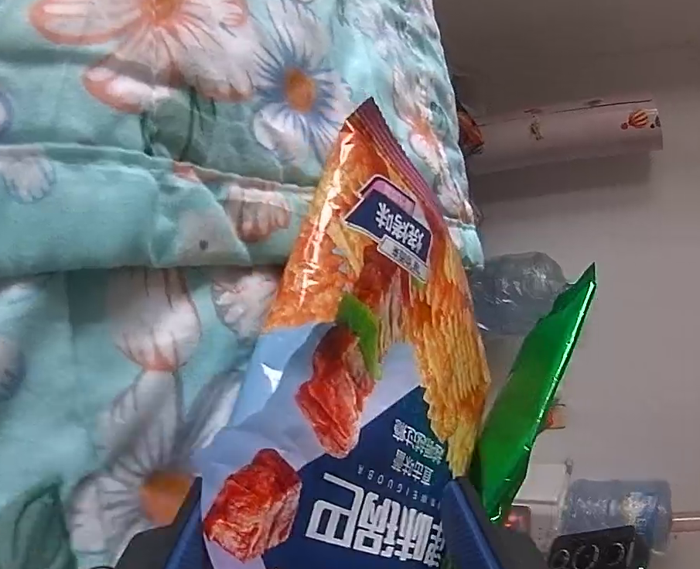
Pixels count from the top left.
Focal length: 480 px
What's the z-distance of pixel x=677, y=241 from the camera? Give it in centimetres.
Around 129.6cm.
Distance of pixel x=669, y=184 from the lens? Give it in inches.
I'd say 51.0in.
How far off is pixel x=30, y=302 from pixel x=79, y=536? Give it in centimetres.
roughly 5.1cm
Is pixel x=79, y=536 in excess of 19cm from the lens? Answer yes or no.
no
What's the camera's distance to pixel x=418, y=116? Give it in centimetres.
Estimated at 23.5cm.
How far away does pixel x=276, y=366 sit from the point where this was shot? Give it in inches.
Close to 4.3in.
